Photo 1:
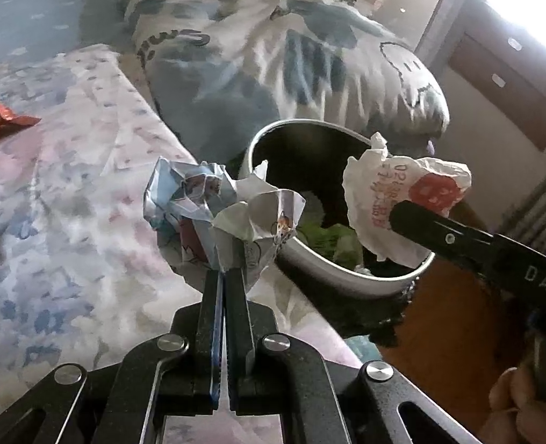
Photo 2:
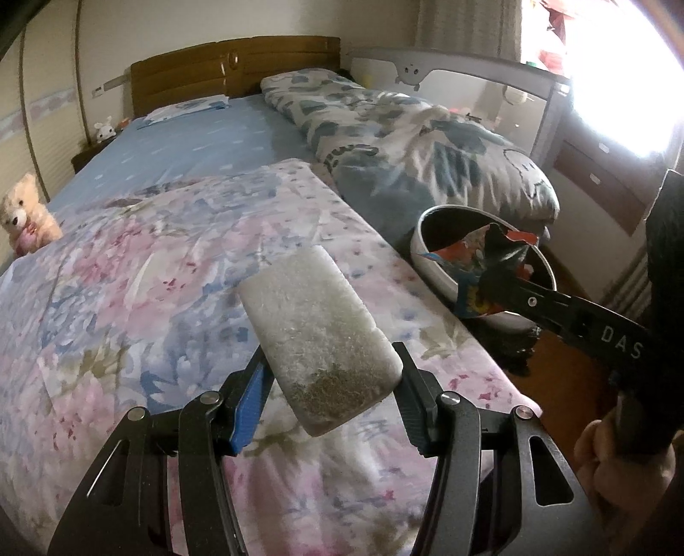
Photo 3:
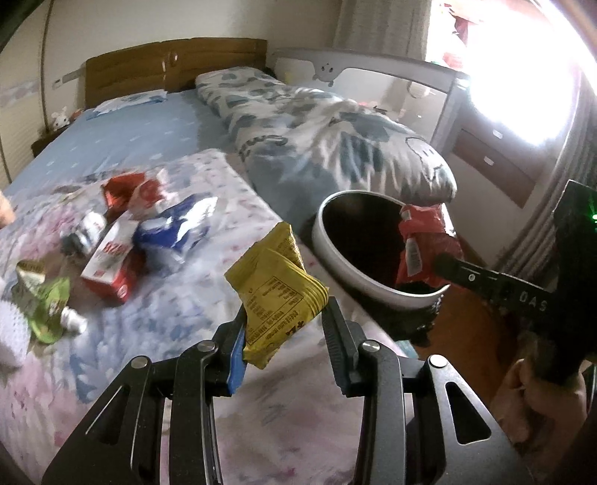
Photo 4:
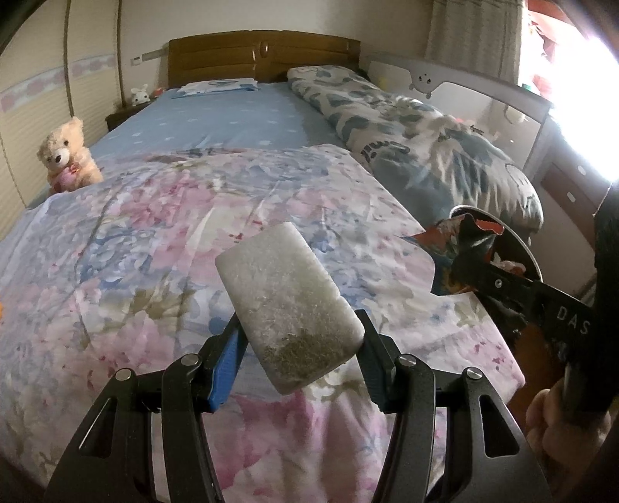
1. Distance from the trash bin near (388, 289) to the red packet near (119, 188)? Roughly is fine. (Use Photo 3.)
It's about 13 inches.
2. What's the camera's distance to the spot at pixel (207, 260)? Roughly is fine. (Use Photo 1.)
5 inches, roughly.
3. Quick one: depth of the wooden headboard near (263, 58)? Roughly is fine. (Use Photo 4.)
About 63 inches from the camera.
